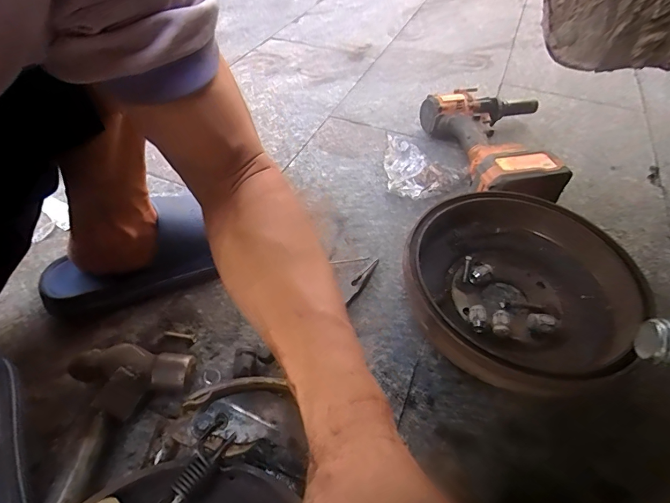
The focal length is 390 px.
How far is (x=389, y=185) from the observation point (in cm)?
63.3

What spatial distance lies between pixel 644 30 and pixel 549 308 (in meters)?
0.30

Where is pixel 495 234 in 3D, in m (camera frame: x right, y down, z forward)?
(0.226, -0.024, 0.549)

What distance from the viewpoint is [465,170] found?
639mm

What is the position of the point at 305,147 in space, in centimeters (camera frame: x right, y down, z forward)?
(-5.3, -18.9, 70.9)

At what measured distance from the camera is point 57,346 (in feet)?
1.47

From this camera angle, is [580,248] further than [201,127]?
Yes

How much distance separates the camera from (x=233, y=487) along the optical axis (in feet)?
1.09

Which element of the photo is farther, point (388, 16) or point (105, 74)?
point (388, 16)

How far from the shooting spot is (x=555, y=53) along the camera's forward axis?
309 mm

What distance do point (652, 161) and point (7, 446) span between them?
3.096ft

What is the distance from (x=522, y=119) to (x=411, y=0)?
0.74 m

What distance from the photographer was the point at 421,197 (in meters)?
0.61

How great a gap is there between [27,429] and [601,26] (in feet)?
2.00

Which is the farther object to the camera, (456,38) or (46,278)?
(456,38)

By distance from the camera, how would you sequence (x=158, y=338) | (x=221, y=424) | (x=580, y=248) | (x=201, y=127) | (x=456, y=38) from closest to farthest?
(x=201, y=127) < (x=221, y=424) < (x=158, y=338) < (x=580, y=248) < (x=456, y=38)

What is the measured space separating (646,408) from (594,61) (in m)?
0.31

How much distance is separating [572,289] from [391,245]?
0.24 m

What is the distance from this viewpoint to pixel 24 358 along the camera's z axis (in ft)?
1.43

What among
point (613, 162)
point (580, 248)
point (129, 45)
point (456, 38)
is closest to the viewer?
point (129, 45)

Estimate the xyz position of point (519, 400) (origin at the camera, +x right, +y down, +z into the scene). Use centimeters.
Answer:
(19.5, 15.7, 41.2)

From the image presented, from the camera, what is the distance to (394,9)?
3.727ft

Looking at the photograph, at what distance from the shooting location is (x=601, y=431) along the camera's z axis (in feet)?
1.26
